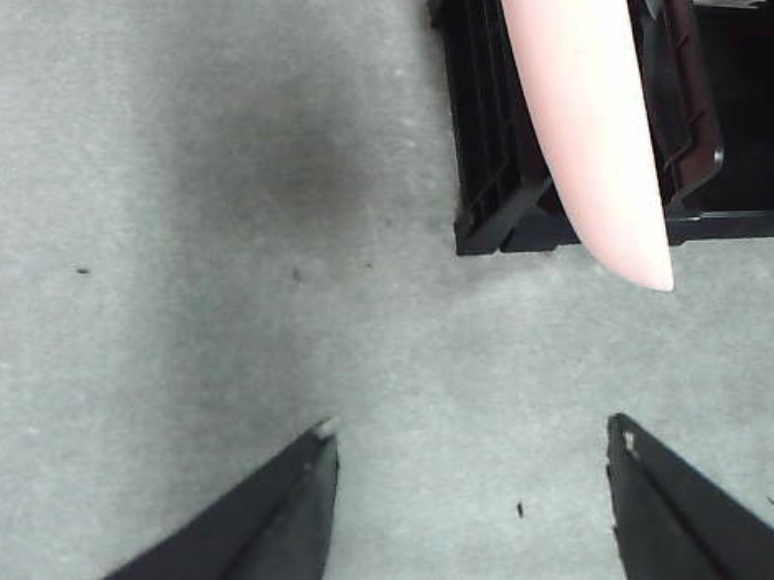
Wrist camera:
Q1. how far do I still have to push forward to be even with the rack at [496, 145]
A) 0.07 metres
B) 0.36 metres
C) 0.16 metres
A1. C)

